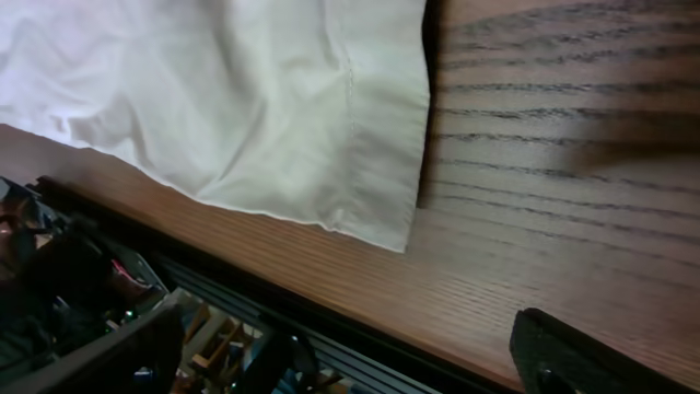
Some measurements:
- Distance from camera to the spot at pixel (74, 255) minus distance to the spot at pixel (428, 189): what is it? Answer in a sentence.
- With the spot at pixel (428, 189) set to zero depth, the spot at pixel (74, 255) sits at 8 inches.
- How far back from the lens is the spot at pixel (201, 298)? Answer in a sentence.
- The range from the camera to the spot at pixel (201, 298) is 13 inches.
- As seen in the photo, which lies farther from the camera: the spot at pixel (464, 241) or the spot at pixel (485, 91)? Answer in a sentence.
- Comparing the spot at pixel (485, 91) and the spot at pixel (464, 241), the more distant object is the spot at pixel (464, 241).
- Let me check the distance from the spot at pixel (464, 241) to the spot at pixel (201, 298). Answer in a sentence.
- As the crow flies, the spot at pixel (464, 241) to the spot at pixel (201, 298) is 11 inches.
- Can you tell how far the spot at pixel (372, 18) is from the camera? Answer in a sentence.
- From where the picture was taken, the spot at pixel (372, 18) is about 4 inches away.
- What depth would a depth sensor at the camera report for the spot at pixel (371, 36)? Answer in a sentence.
- Relative to the camera, the spot at pixel (371, 36) sits at a depth of 4 inches.
- The spot at pixel (485, 91) and the spot at pixel (428, 189): distance? Answer in a sentence.
- Measured point to point, the spot at pixel (485, 91) and the spot at pixel (428, 189) are 2 inches apart.
